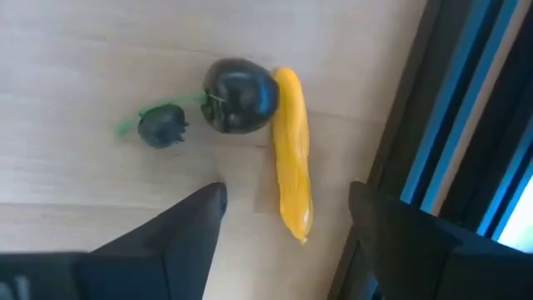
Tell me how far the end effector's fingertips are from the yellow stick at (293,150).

about 1.9 centimeters

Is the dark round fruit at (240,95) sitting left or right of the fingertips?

left

